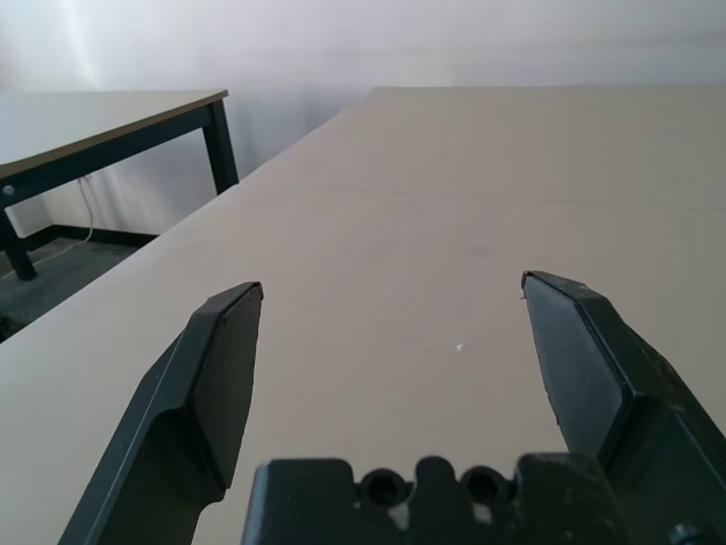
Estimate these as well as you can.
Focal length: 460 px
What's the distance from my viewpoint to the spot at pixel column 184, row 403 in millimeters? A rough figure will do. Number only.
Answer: 78
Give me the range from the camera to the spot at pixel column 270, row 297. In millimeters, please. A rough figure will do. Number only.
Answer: 337
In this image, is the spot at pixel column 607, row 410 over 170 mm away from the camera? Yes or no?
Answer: No.
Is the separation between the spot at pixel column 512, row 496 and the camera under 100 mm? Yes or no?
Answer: Yes.
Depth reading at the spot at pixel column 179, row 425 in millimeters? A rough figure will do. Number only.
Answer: 79
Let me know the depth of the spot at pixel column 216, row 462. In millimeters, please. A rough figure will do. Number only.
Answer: 86
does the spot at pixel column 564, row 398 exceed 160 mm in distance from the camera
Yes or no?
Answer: No.
